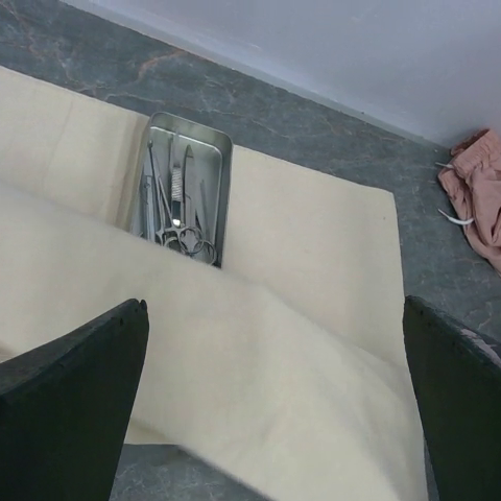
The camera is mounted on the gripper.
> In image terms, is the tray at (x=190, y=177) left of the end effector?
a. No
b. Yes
b.
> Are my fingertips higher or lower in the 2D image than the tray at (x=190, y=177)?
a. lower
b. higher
a.
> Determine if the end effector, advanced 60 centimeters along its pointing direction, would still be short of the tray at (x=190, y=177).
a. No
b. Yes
a.
